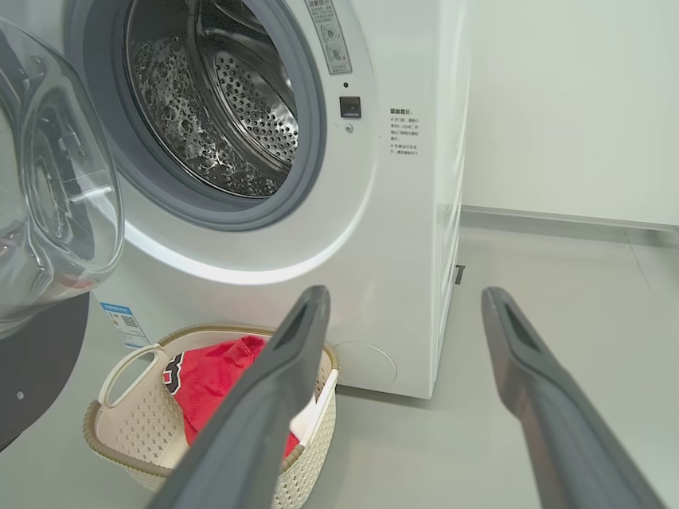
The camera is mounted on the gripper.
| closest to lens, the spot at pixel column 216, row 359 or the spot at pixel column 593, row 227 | the spot at pixel column 216, row 359 |
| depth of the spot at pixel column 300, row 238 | 0.510 meters |
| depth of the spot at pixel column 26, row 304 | 0.319 meters |
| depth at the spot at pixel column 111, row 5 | 0.495 meters |
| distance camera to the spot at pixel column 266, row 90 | 0.830 meters |
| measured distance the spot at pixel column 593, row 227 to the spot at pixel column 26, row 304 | 1.193 meters |
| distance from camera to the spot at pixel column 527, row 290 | 0.819 meters |
